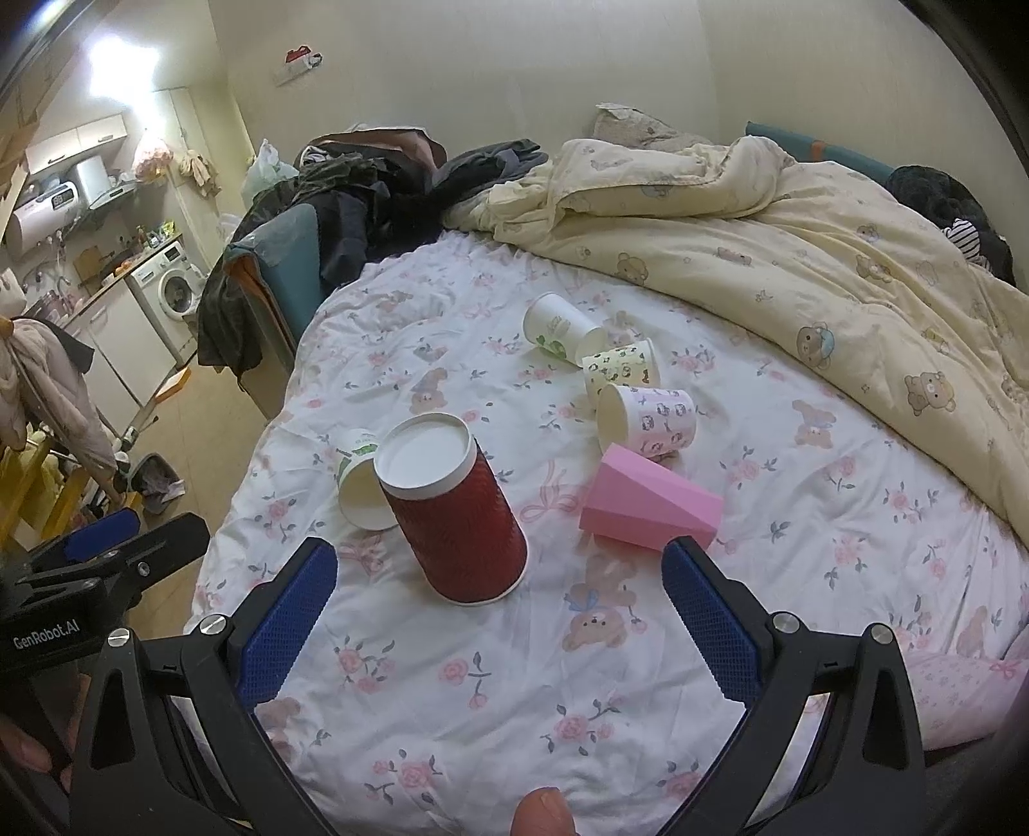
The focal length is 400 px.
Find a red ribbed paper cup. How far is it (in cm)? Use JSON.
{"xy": [455, 517], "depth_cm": 21.6}
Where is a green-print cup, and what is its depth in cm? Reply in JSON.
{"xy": [555, 326], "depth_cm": 43.2}
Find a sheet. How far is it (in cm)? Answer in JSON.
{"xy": [416, 712], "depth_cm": 20.9}
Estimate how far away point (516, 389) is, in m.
0.435
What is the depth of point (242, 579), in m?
0.291
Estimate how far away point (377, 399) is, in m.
0.457
